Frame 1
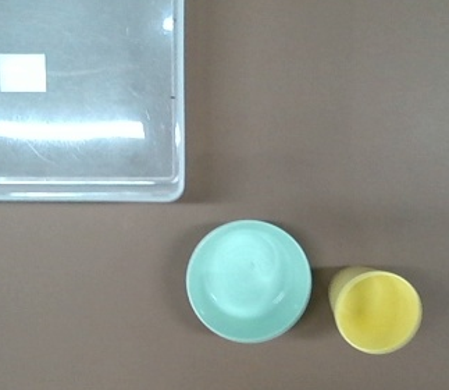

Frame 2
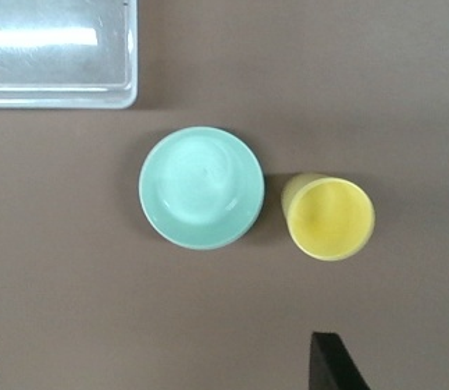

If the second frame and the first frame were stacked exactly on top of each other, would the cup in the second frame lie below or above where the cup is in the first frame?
Above.
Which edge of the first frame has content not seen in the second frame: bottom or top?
Top.
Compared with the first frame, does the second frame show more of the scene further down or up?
Down.
